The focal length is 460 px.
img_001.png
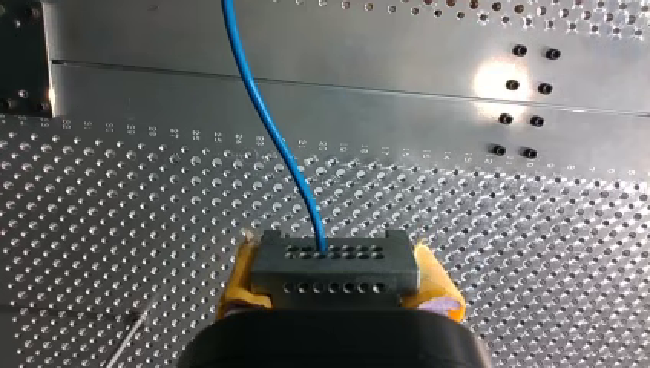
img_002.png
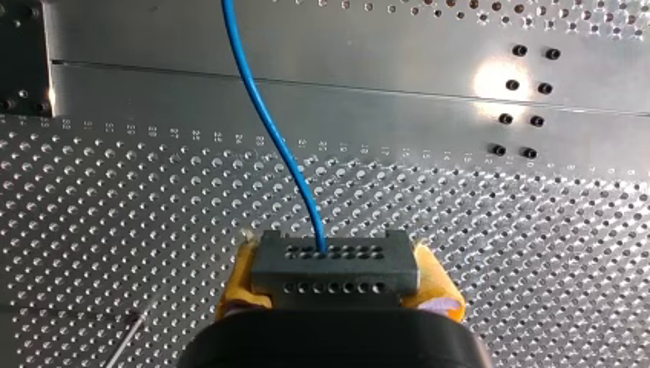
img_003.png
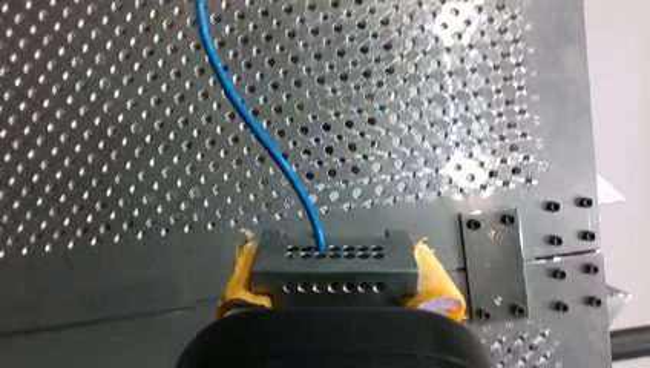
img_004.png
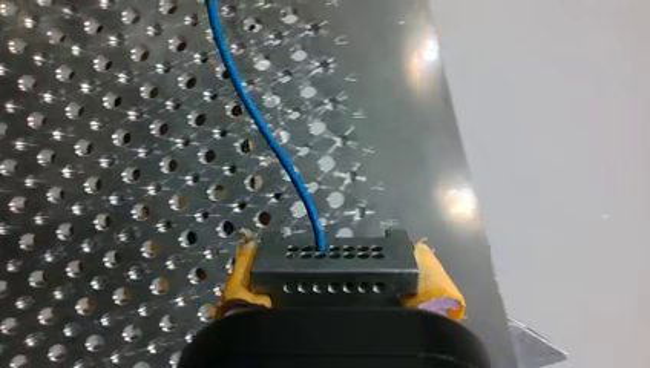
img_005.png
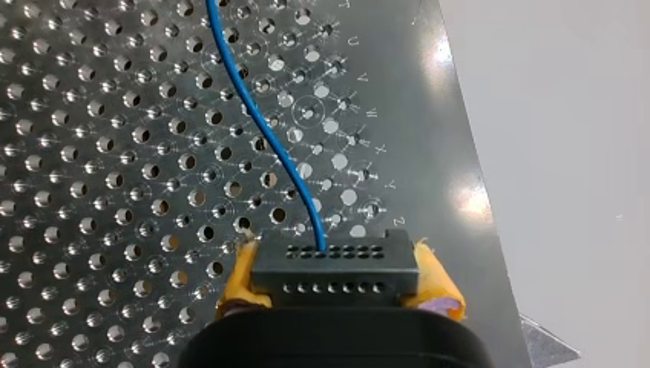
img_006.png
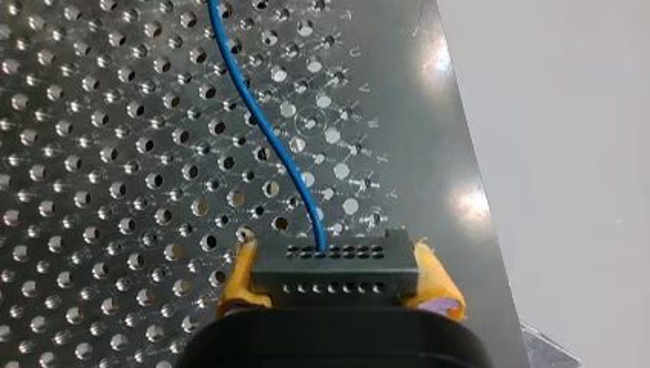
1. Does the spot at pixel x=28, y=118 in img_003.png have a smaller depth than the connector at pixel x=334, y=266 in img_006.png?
No.
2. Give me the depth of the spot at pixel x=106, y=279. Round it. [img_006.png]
10 inches.
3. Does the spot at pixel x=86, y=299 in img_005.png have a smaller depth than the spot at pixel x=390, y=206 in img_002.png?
Yes.
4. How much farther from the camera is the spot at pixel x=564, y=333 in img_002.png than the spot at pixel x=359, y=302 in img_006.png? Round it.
16 inches.
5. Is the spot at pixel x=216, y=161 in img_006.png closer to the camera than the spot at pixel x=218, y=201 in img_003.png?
Yes.
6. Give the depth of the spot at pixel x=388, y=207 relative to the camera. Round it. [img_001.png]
18 inches.
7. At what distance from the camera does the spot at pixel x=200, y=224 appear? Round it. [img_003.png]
16 inches.
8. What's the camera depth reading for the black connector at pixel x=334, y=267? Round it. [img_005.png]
4 inches.
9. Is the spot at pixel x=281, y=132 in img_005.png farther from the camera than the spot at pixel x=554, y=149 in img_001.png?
No.
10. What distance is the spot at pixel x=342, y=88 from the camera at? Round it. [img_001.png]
17 inches.
